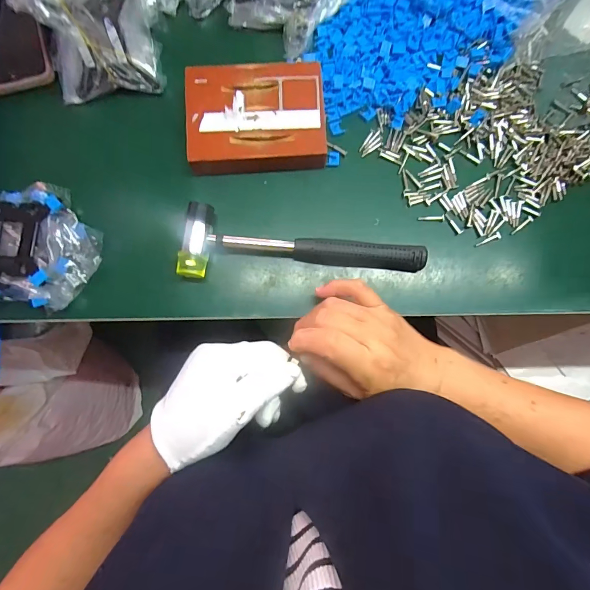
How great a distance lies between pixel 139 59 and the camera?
0.362 m

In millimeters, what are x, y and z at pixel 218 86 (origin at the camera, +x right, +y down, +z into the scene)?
(-78, -212, 355)

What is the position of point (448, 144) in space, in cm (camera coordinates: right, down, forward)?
(16.5, -16.2, 37.5)

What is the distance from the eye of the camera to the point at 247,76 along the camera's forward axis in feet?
1.168

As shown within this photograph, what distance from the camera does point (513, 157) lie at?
1.225 ft

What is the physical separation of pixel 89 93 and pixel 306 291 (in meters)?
0.317

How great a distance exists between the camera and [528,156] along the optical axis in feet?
1.219

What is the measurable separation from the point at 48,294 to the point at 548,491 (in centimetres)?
41.4

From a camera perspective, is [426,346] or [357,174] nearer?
[426,346]

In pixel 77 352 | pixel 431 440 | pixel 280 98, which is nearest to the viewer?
pixel 431 440

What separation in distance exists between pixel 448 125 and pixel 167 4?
0.337 metres

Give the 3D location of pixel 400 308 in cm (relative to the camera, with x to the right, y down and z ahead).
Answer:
(10.9, 1.4, 36.0)

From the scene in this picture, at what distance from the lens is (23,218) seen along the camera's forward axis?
1.116ft

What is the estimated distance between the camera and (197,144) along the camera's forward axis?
347 millimetres

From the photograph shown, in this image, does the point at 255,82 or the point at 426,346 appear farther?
the point at 255,82

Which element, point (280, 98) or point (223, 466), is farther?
point (280, 98)

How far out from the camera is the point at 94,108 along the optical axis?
0.385 m

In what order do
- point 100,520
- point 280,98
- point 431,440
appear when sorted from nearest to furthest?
point 431,440, point 100,520, point 280,98

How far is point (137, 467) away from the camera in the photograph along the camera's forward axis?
0.270 m

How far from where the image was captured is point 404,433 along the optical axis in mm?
235

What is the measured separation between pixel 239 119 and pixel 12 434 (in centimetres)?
81.6

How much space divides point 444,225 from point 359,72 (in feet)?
0.619

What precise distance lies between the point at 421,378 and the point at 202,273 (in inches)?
8.98
